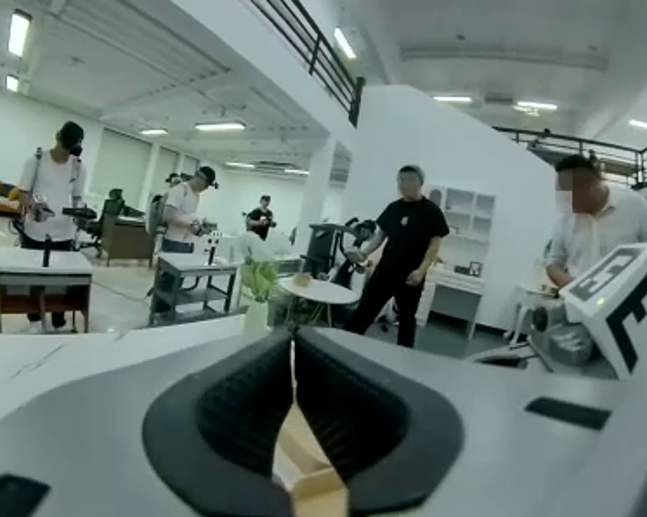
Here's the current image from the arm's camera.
Comparing how far the spot at (391, 153) and the spot at (299, 304) are from the camera, the farther is the spot at (391, 153).
Seen from the camera, the spot at (455, 339) lies further off than the spot at (290, 42) by about 0.7 m.
Relative to the camera, the spot at (269, 14) sits at a depth of 2.0 m.
From the lens, the spot at (495, 304) is about 3.4 m away.
distance from the spot at (269, 14) to the spot at (299, 304) is roughly 3.3 m
The distance of the spot at (495, 304) from the spot at (458, 240) is about 1.0 m.
The depth of the spot at (458, 240) is 3.6 m.
